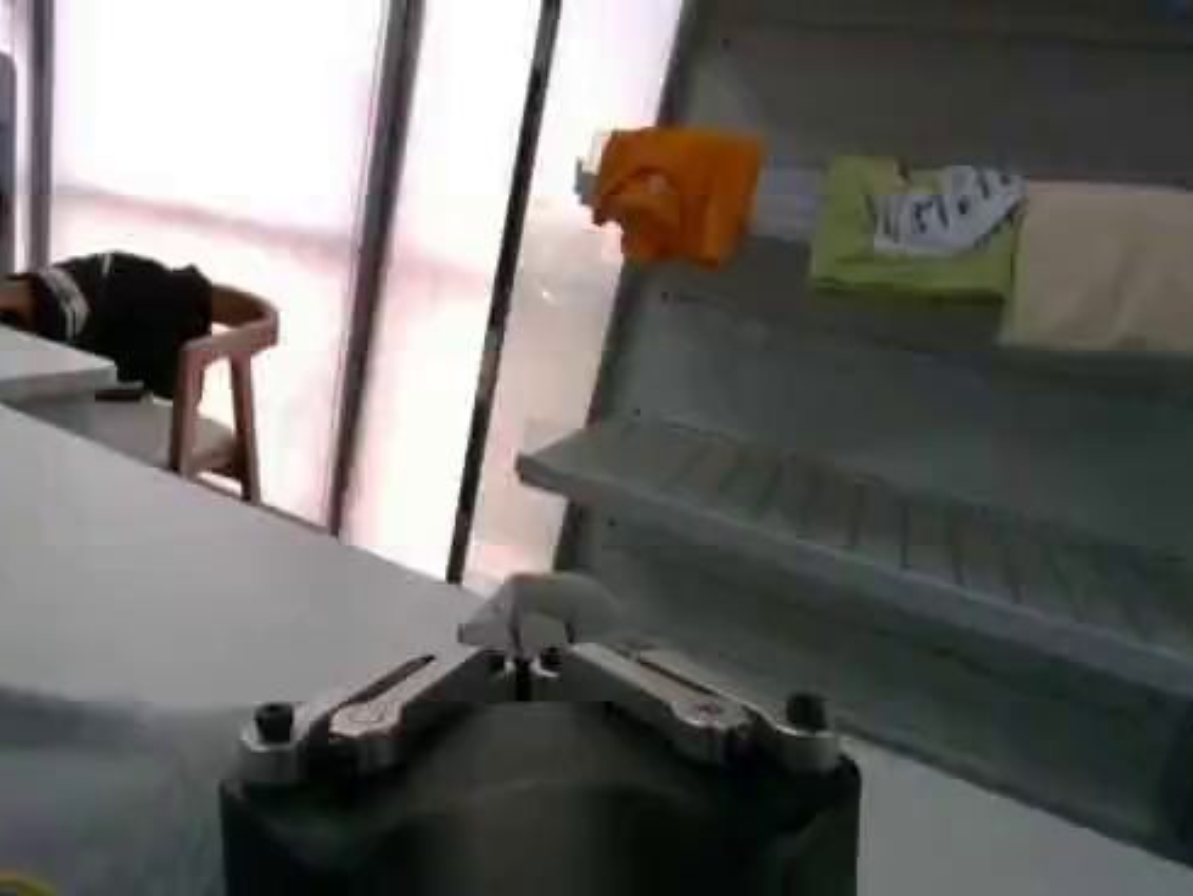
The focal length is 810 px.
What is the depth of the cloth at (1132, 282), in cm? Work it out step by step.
Real span ≈ 15.3 cm
Edge pixels: (1130, 350), (1137, 187)
Apparent span = √((1137 - 1130)² + (350 - 187)²) = 163 px
Depth = focal length · real span / apparent span = 810 · 15.3 / 163 = 76.0 cm
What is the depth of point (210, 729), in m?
0.35
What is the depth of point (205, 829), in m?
0.29
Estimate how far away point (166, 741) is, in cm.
33.5
